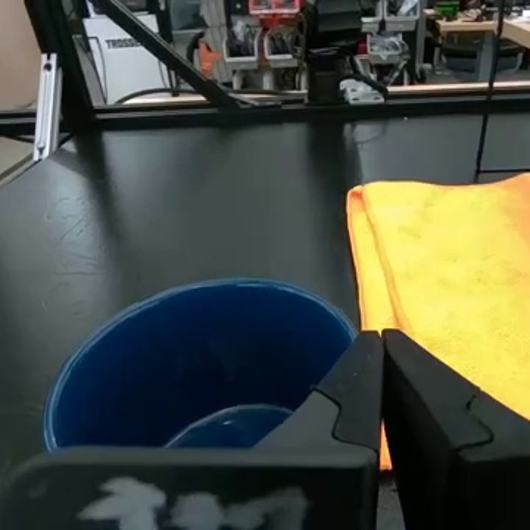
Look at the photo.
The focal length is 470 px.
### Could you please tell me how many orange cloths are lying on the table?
There is one orange cloth on the table.

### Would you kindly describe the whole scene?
A black gripper is reaching over a dark tabletop that holds a round blue container and a folded yellow-orange cloth. Behind the table there is a dark frame, and beyond it a cluttered workshop area with various equipment.

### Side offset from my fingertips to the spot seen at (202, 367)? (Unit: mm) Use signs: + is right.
-75

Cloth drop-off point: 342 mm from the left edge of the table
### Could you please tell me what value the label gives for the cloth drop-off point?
The label gives 342 mm from the left edge of the table.

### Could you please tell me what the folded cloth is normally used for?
A cloth like that is normally used for wiping and cleaning surfaces.

